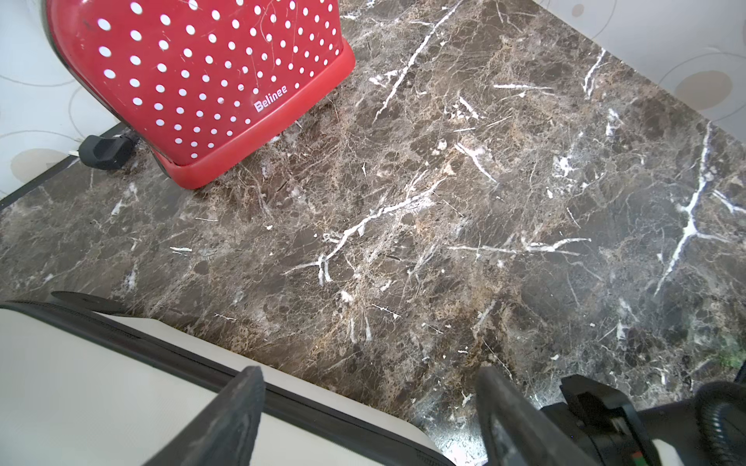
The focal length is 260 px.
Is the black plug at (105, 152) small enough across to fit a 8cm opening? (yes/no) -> yes
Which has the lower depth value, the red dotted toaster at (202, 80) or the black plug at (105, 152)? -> red dotted toaster
